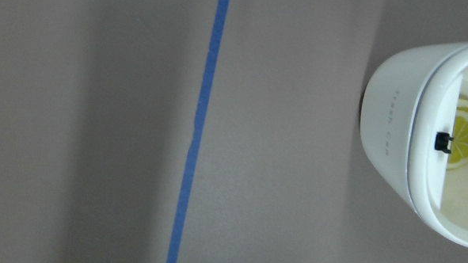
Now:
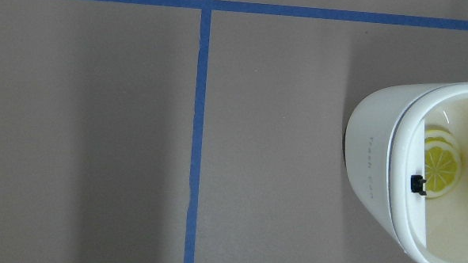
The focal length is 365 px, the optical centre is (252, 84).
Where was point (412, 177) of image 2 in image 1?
[438, 133]
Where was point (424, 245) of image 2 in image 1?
[437, 208]
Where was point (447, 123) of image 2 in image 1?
out of view
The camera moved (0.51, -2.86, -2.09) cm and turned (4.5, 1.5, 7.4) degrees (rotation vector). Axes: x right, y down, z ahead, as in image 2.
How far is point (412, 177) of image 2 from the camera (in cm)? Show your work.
In image 1: (438, 133)
Lens distortion: small
Corrected for the turn = (438, 133) rotated by (-4.5, -1.5, -7.4) degrees = (435, 138)
Parallax in y = 138 − 177 = -39 px
Pixels from centre = 138 − 84 = 54 px
Depth = (focal length × move down − pixels from centre × move ahead) / parallax = (365 × (-2.86) − 54 × (-2.09)) / (-39) = (-1043.9 − (-112.86)) / (-39) = -931.04 / (-39) = 23.9 cm
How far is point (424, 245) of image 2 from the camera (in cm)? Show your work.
In image 1: (437, 208)
Lens distortion: small
Corrected for the turn = (437, 208) rotated by (-4.5, -1.5, -7.4) degrees = (446, 214)
Parallax in y = 214 − 245 = -31 px
Pixels from centre = 214 − 84 = 130 px
Depth = (focal length × move down − pixels from centre × move ahead) / parallax = (365 × (-2.86) − 130 × (-2.09)) / (-31) = (-1043.9 − (-271.7)) / (-31) = -772.2 / (-31) = 24.9 cm
